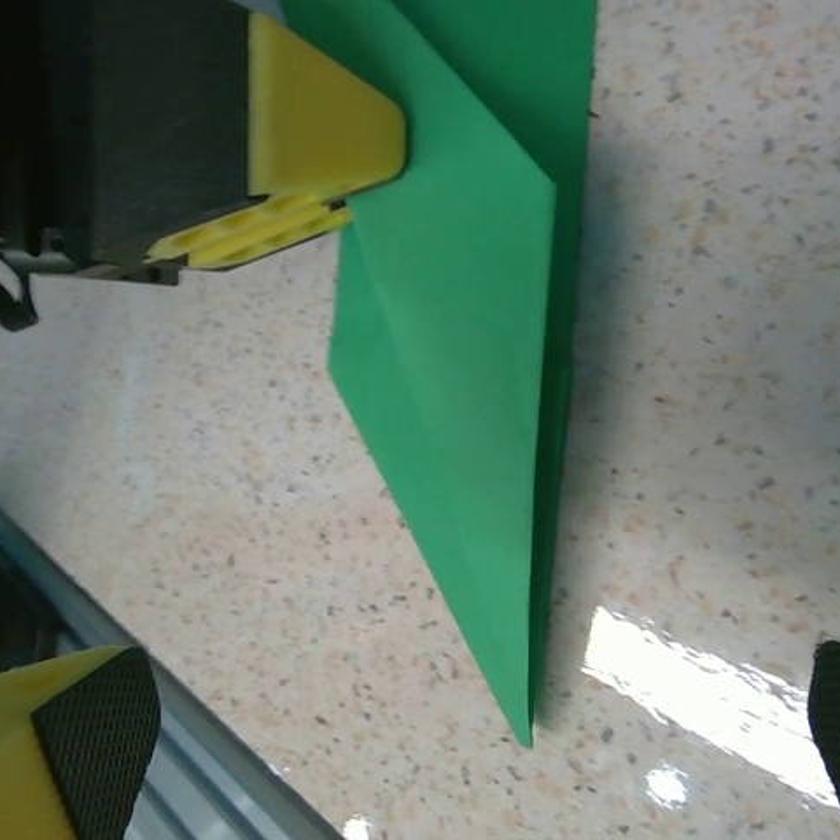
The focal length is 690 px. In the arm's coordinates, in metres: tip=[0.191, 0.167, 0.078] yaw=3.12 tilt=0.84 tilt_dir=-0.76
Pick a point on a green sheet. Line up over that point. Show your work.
Green sheet: pixel (459, 254)
Going straight down, the gripper lands at: (695, 601)
Gap right in the picture ≈ -0.041 m
Gap up in the picture ≈ 0.079 m
Picture right, in the arm's axes = (cos(yaw), sin(yaw)) = (cos(3.12), sin(3.12)) = (-1.000, 0.022)
Picture up, in the arm's axes = (-sin(yaw), cos(yaw)) = (-0.022, -1.000)
Move = gap right × picture right + gap up × picture up = -0.041 × (-1.000, 0.022) + 0.079 × (-0.022, -1.000) = (0.039, -0.080) m
Target = tip + move = (0.191, 0.167) + (0.039, -0.080) = (0.230, 0.087) m
Length of the move = √(0.039² + (-0.080)²) = 0.089 m
Lined up before the move (within 0.02 m)? 0.089 ≥ 0.02, so no
